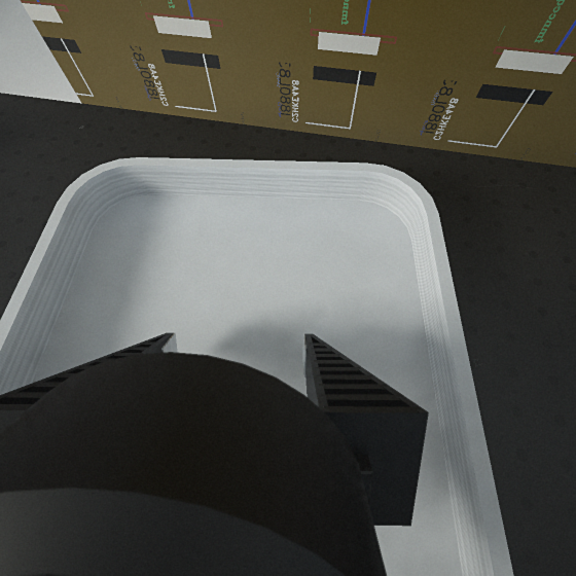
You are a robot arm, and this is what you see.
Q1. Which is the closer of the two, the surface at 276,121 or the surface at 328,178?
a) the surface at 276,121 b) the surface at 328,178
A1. b

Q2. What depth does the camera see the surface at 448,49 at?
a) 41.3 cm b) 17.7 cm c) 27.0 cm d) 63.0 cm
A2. a

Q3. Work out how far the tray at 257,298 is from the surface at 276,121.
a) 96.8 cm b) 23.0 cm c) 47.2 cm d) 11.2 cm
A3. c

